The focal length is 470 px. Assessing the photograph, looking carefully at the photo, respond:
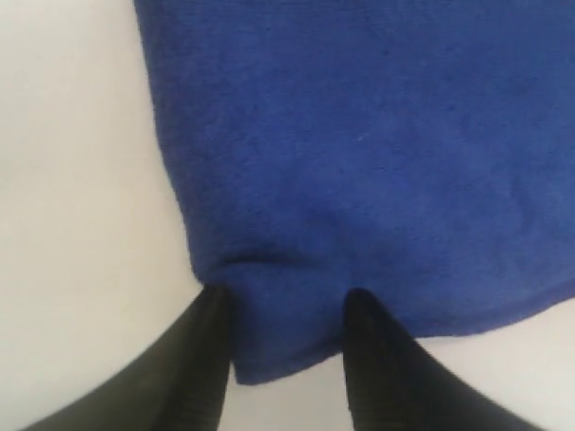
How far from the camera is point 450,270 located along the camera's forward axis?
0.14 metres

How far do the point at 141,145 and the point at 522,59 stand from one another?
0.11 m

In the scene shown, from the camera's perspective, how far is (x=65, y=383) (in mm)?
112

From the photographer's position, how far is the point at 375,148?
0.419ft

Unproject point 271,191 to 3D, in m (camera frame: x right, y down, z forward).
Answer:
(-0.004, -0.006, 0.118)

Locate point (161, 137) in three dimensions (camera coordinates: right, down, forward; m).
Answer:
(-0.030, -0.019, 0.110)

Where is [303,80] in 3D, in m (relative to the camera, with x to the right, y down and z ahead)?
(0.004, -0.035, 0.119)

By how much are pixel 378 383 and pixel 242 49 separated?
8.0 cm

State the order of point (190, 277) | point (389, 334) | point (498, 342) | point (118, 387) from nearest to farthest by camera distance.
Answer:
point (118, 387) → point (389, 334) → point (190, 277) → point (498, 342)

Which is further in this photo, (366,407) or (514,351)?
(514,351)

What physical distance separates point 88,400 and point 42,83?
0.228 ft

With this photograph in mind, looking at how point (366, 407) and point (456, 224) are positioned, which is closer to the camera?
point (366, 407)

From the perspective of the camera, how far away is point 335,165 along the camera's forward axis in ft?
0.41

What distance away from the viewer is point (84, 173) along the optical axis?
0.11 m

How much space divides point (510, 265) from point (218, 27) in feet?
0.36

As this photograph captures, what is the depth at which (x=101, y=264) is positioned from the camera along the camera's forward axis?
0.11m

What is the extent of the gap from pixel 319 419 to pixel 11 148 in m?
0.10

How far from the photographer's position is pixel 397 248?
5.23 inches

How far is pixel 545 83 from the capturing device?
141mm

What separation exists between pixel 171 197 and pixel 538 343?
12.0 centimetres

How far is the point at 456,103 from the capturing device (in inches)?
5.29

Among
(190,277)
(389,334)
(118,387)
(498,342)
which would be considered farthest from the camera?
(498,342)

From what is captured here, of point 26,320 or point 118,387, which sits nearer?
point 118,387
